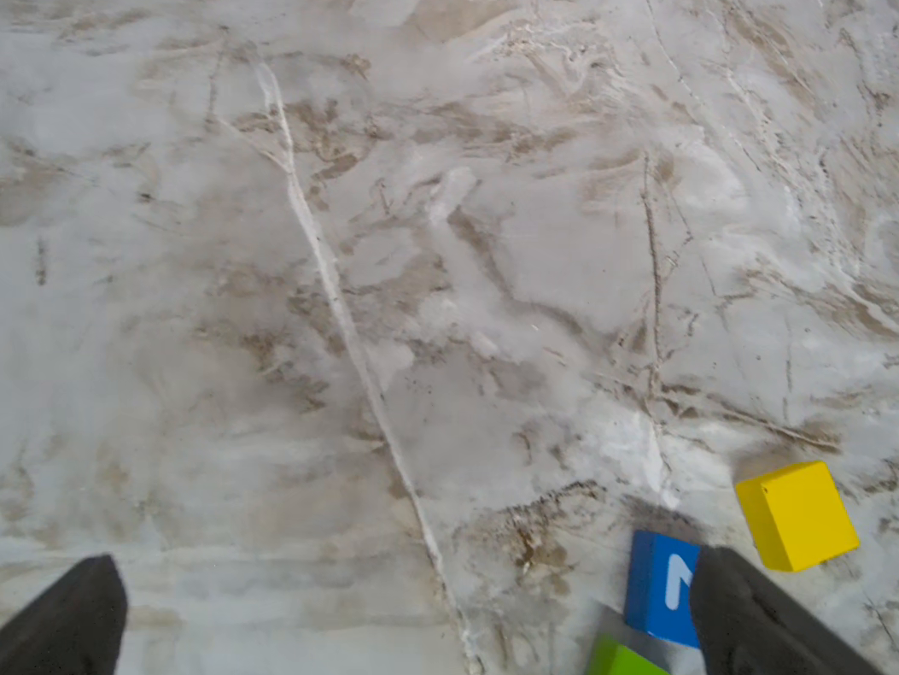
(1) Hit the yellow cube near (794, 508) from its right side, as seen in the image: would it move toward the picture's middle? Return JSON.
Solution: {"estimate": "yes"}
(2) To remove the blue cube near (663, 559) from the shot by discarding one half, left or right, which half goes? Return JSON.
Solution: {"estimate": "right"}
